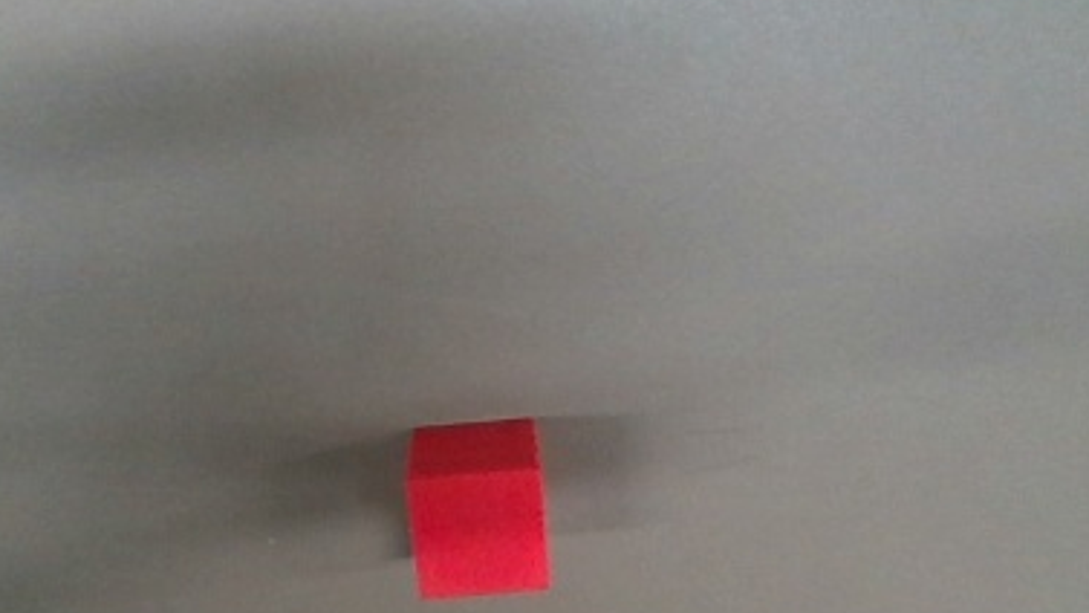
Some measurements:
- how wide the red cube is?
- Approximately 0.034 m
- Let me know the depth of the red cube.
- Approximately 0.288 m
